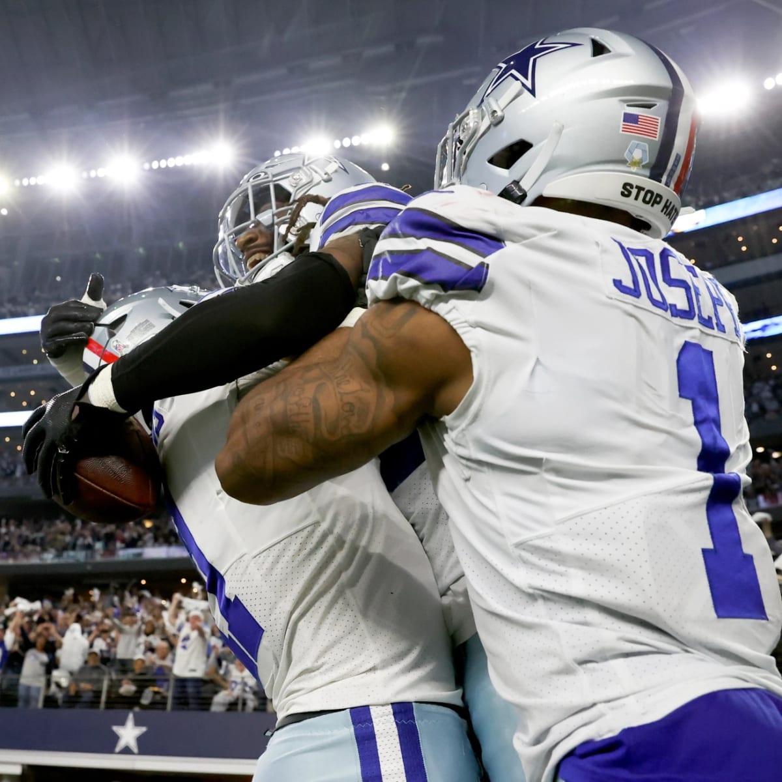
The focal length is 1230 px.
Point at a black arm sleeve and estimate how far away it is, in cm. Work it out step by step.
Location: (238, 332)
Opposite edges: (116, 391), (348, 278)
Apparent size = √((348 − 116)² + (391 − 278)²) = 258 px
Actual size ≈ 32.8 cm
Depth = focal length × actual size ÷ apparent size = 1230 × 32.8 ÷ 258 = 156.4 cm
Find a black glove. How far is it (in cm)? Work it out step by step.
Location: (66, 438)
Opposite edges: (39, 482), (98, 370)
Apparent size = √((98 − 39)² + (482 − 370)²) = 127 px
Actual size ≈ 17.4 cm
Depth = focal length × actual size ÷ apparent size = 1230 × 17.4 ÷ 127 = 168.5 cm
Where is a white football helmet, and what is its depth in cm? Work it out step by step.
Location: (580, 128)
Opposite edges: (449, 128), (695, 126)
Apparent size = √((695 − 449)² + (128 − 126)²) = 246 px
Actual size ≈ 32.7 cm
Depth = focal length × actual size ÷ apparent size = 1230 × 32.7 ÷ 246 = 163.5 cm
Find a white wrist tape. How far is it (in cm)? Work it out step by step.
Location: (103, 391)
Opposite edges: (98, 373), (115, 412)
Apparent size = √((115 − 98)² + (412 − 373)²) = 43 px
Actual size ≈ 5.7 cm
Depth = focal length × actual size ÷ apparent size = 1230 × 5.7 ÷ 43 = 163.0 cm
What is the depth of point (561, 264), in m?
1.390
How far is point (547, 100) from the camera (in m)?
1.635
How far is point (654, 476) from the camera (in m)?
1.337
